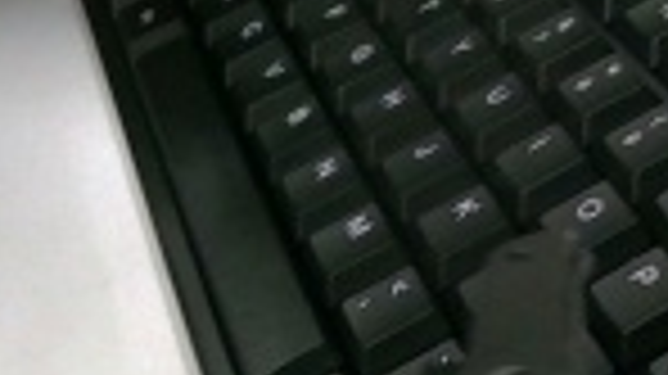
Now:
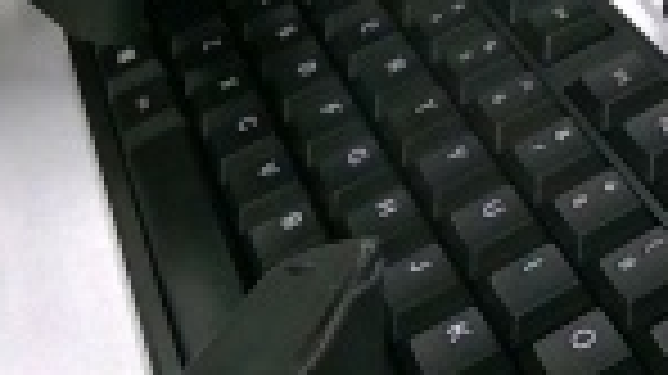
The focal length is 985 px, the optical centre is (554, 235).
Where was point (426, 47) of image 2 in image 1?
out of view
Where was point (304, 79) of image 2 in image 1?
out of view
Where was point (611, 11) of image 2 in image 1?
out of view
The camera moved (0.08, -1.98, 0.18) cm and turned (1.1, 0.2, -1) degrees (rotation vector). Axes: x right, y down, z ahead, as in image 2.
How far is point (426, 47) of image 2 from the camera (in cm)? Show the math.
Same point in image 1: out of view, so can't triangulate
Depth ~ 24.3 cm
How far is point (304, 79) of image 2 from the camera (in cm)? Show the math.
Same point in image 1: out of view, so can't triangulate
Depth ~ 24.2 cm
